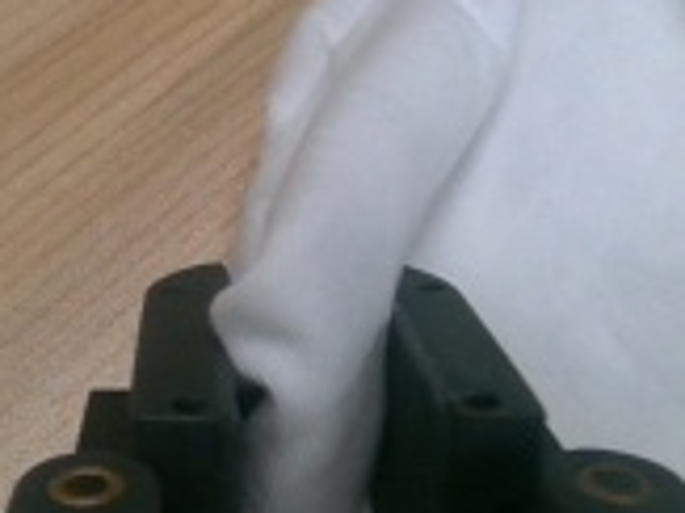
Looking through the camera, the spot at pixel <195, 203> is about 13 cm away.
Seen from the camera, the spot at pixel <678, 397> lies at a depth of 11 cm.
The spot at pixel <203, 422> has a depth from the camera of 7 cm.
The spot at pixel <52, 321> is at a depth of 11 cm.
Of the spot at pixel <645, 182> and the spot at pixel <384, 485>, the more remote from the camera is the spot at pixel <645, 182>.
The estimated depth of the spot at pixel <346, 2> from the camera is 14 cm.
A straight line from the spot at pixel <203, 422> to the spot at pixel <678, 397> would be 6 cm long.
